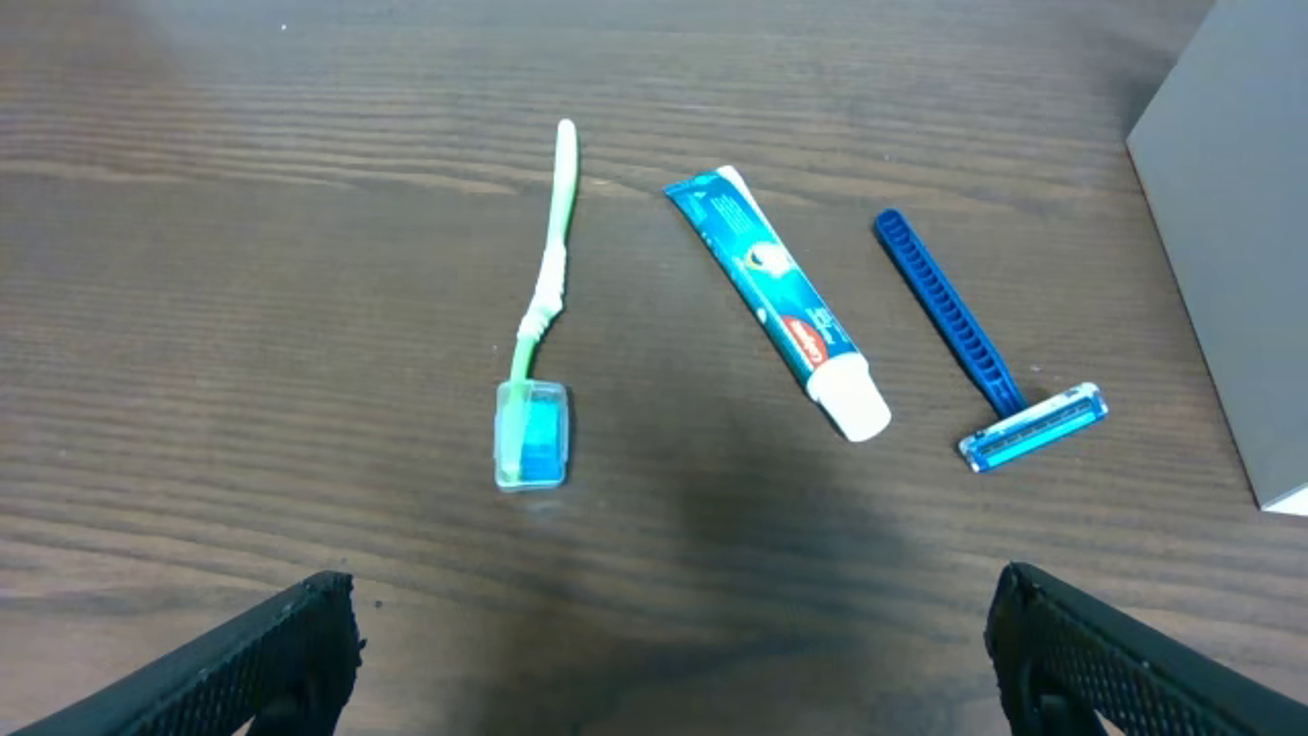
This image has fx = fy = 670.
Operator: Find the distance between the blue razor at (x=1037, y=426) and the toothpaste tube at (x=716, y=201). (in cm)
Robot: 14.3 centimeters
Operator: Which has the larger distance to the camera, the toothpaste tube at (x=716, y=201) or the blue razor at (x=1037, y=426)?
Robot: the toothpaste tube
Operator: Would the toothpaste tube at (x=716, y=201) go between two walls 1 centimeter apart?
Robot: no
